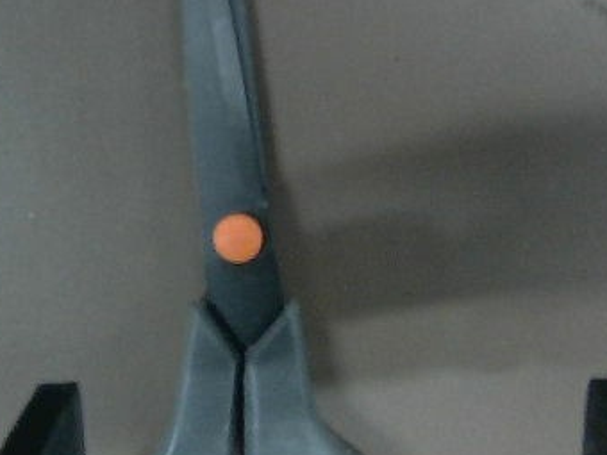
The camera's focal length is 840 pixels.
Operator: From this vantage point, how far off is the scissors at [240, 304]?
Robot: 0.171m
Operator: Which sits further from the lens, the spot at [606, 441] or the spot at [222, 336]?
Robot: the spot at [222, 336]
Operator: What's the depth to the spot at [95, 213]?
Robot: 0.172m
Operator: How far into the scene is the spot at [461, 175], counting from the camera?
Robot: 0.171m
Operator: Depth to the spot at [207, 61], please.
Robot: 0.162m
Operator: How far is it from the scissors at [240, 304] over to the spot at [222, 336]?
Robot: 0.008m
